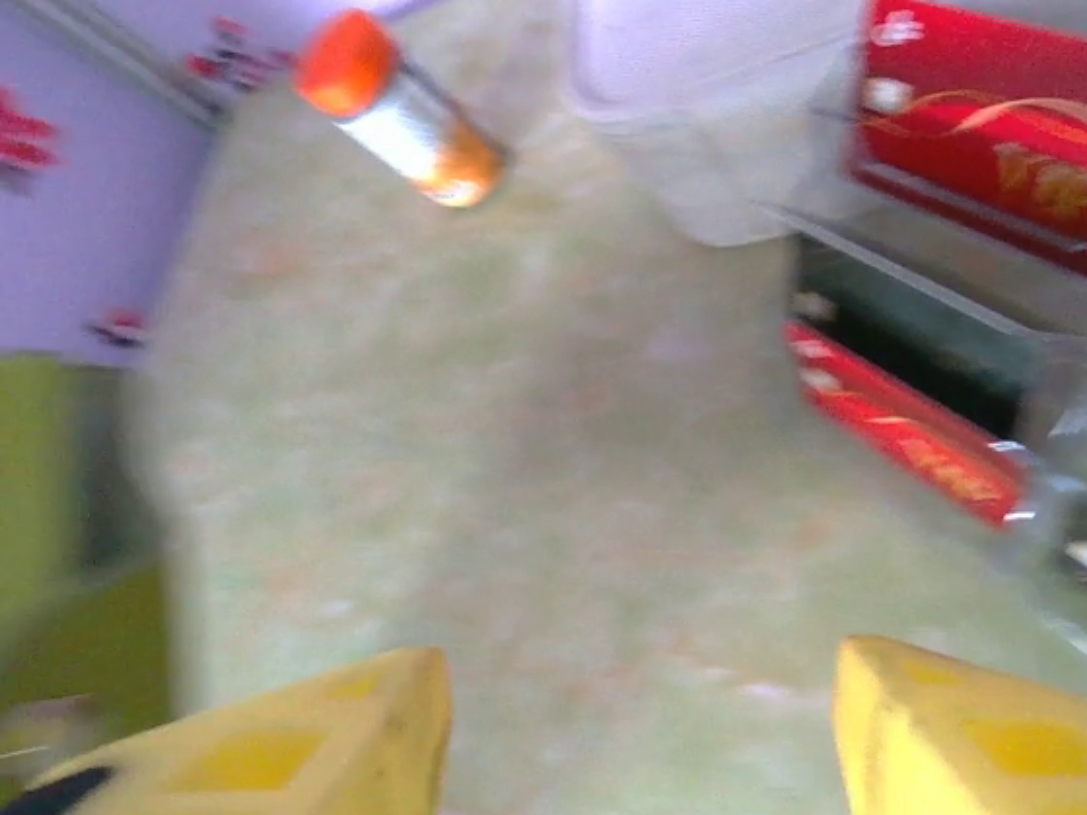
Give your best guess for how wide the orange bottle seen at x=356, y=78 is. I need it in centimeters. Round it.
5 cm

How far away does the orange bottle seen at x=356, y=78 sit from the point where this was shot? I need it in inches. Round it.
14 in

